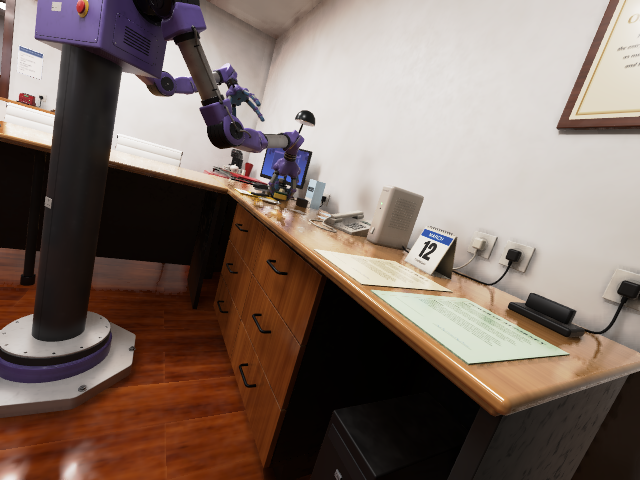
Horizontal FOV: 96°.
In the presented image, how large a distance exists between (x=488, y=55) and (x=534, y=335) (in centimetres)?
110.2

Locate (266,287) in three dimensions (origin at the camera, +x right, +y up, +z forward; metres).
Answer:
(-0.195, -0.173, 1.043)

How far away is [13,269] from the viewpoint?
1615mm

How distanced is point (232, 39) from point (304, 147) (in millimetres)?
2055

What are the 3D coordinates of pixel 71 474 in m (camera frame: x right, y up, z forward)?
(-0.676, -0.638, 0.780)

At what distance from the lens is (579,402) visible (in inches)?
19.46

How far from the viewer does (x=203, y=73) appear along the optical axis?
878 mm

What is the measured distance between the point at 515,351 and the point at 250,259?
100.5 cm

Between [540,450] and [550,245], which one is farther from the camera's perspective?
[550,245]

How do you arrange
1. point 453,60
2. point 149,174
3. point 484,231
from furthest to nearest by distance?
point 149,174, point 453,60, point 484,231

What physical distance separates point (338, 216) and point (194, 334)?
38.95 inches

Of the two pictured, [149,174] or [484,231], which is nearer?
[484,231]

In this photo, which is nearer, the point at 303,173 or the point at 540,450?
the point at 540,450

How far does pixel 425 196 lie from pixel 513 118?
1.362ft

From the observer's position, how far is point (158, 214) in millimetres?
1896

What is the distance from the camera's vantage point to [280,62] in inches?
130.94

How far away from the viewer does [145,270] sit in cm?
206.0

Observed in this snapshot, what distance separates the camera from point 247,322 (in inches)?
45.54

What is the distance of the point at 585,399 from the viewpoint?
50.8 cm

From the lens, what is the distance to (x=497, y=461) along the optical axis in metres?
0.385

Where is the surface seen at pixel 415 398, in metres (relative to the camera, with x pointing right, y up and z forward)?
(0.297, -0.492, 0.890)

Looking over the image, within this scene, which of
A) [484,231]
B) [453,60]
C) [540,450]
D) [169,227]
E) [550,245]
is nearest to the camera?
[540,450]

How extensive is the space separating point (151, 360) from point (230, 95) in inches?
52.97
